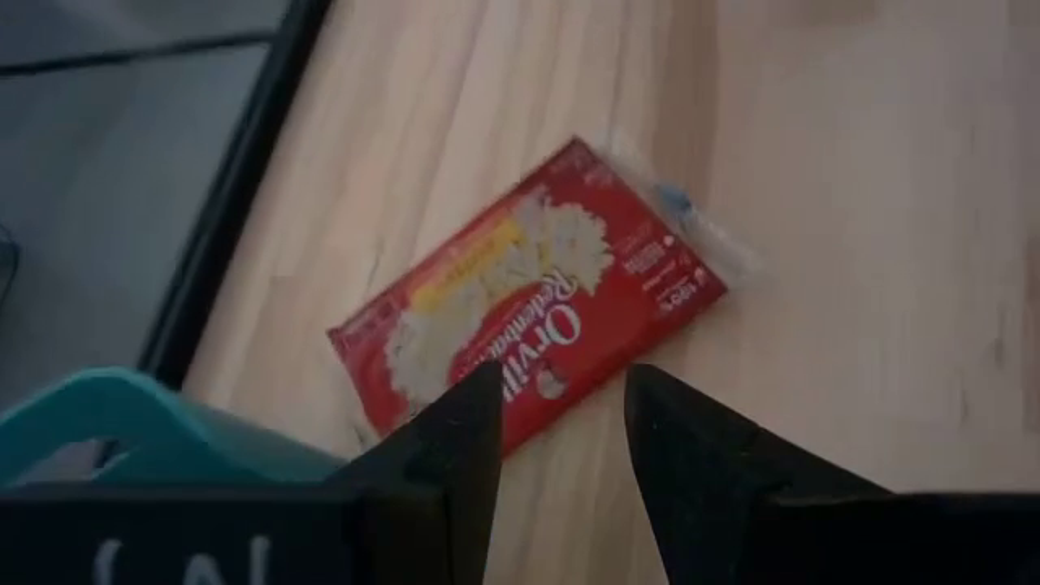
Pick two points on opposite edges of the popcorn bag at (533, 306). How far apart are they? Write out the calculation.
Actual size ≈ 15.7 cm
Opposite edges: (375, 432), (654, 211)
Apparent size = √((654 - 375)² + (432 - 211)²) = 356 px
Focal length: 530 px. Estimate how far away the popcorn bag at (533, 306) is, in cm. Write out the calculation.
Depth = focal length · actual size / apparent size = 530 · 15.7 / 356 = 23.4 cm
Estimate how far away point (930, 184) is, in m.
0.20
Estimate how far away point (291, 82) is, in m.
0.36
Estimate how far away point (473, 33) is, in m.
0.33
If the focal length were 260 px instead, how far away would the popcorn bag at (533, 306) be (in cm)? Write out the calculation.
Depth = focal length · actual size / apparent size = 260 · 15.7 / 356 = 11.5 cm
